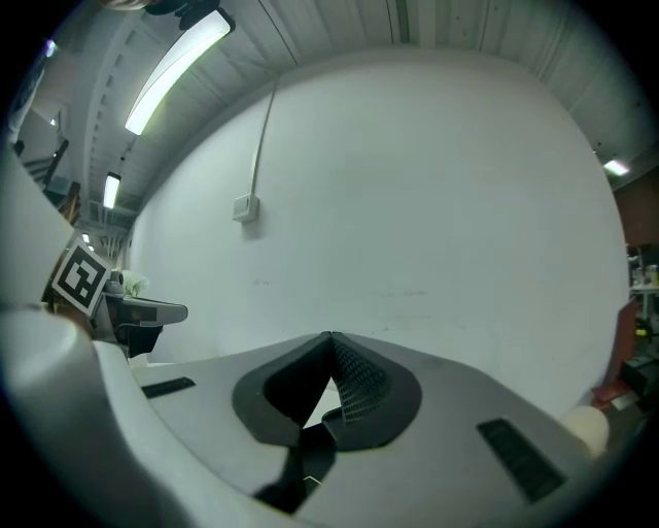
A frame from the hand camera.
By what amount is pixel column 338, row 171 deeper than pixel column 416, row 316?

10.9 cm behind.

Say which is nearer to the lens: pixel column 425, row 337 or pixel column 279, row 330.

The nearer one is pixel column 425, row 337.

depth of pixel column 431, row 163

35.9 cm.

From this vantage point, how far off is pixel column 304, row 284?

It's about 43.5 cm away.

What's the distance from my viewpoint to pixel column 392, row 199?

Estimated at 38.5 cm.

